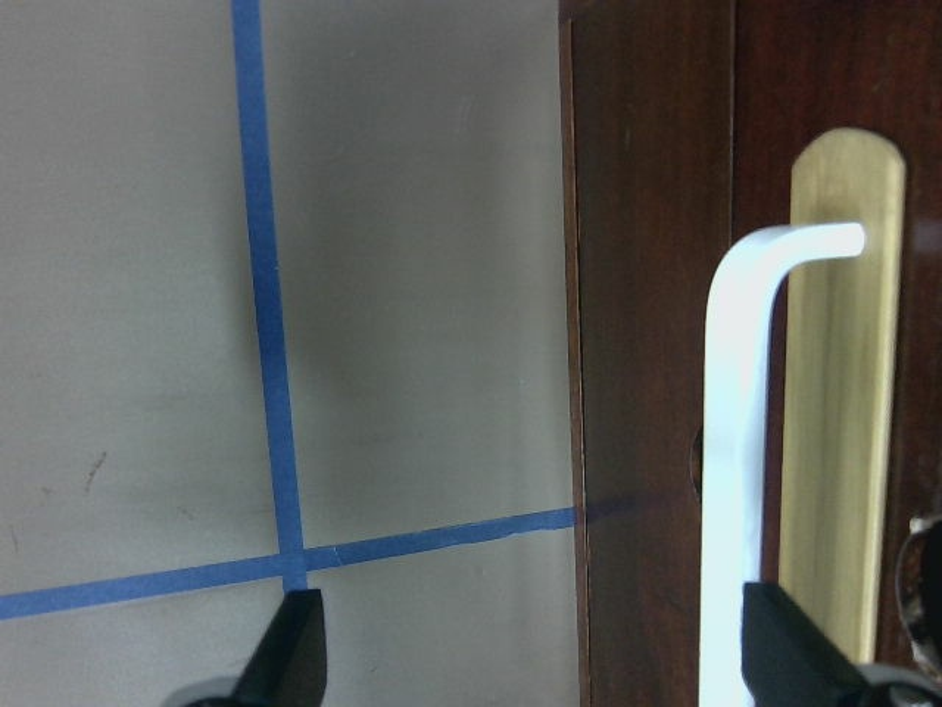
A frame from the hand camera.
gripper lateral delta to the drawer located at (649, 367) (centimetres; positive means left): -5
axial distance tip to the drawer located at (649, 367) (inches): 4
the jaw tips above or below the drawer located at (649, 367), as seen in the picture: below
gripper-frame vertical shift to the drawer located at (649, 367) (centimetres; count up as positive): 4
